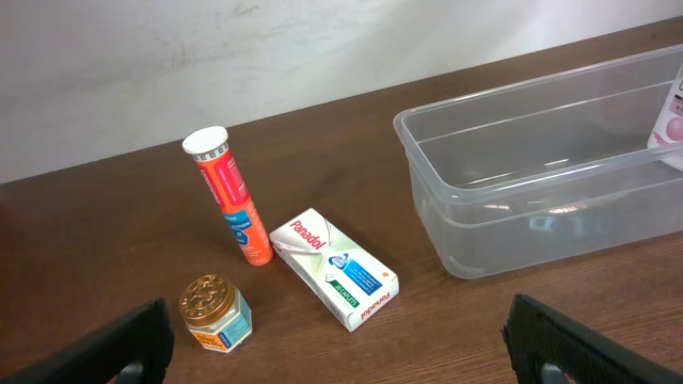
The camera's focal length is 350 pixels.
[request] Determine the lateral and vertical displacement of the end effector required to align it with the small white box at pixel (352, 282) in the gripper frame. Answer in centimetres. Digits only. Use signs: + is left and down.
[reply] [-0.8, 10.7]
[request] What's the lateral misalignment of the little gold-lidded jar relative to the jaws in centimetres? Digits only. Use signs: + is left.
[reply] 8.9
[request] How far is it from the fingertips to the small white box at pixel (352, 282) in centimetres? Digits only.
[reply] 17.6
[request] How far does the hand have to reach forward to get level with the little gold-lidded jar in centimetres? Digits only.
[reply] 11.1
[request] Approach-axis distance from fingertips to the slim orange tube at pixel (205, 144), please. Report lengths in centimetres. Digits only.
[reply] 17.4
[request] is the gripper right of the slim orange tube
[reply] yes
